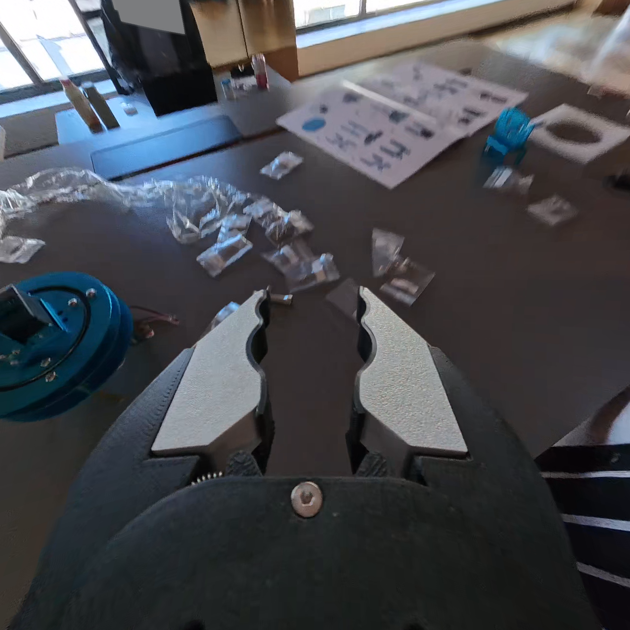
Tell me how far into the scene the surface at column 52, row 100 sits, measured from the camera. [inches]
About 88.1 in
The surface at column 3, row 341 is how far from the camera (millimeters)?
About 170 mm
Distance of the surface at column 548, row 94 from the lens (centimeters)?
About 52.6 cm
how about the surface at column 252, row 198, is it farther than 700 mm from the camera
Nope
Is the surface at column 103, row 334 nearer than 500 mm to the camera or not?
Yep
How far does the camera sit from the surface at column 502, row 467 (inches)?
About 2.3 in
